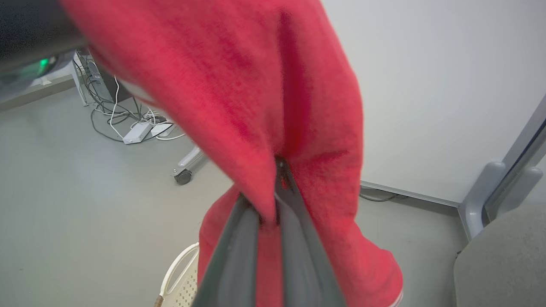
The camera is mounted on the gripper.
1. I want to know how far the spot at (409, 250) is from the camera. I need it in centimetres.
about 57.3 centimetres
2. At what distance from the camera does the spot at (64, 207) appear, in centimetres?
about 75.0 centimetres
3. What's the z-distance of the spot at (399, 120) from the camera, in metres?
about 0.535 metres
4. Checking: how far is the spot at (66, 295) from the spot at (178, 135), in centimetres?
about 77.1 centimetres
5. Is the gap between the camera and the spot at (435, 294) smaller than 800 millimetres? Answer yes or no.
yes
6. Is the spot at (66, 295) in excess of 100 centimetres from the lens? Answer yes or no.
no
